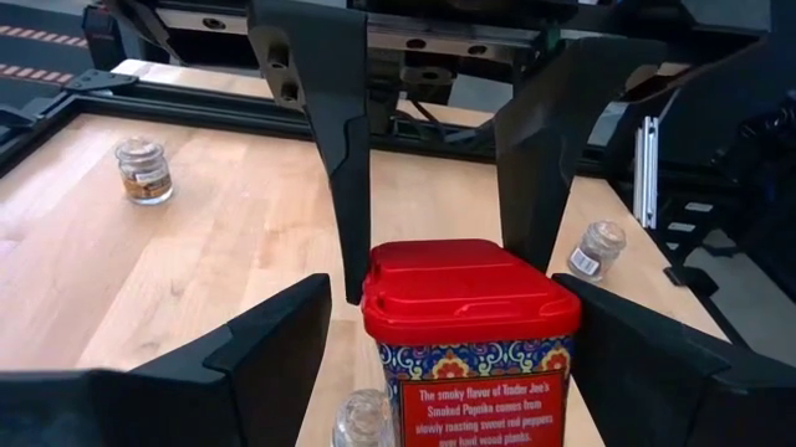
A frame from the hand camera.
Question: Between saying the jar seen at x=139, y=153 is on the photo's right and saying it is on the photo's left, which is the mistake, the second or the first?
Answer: the first

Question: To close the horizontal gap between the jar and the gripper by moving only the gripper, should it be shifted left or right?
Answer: left

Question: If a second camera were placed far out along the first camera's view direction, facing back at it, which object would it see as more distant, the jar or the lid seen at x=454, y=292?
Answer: the lid

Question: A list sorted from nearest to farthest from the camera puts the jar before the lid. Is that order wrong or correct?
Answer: wrong

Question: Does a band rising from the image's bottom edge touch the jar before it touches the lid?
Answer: no

